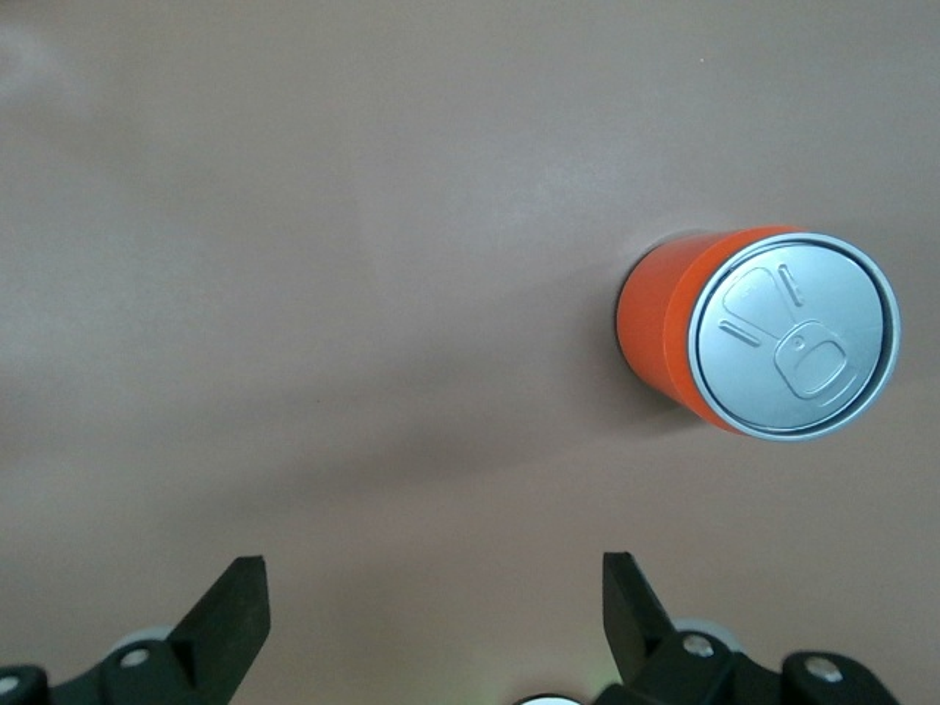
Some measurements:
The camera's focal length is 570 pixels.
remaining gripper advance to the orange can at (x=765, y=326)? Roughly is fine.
Around 11 in forward.
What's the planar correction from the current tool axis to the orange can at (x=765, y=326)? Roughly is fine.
Move 10 in to the right and 2 in up.
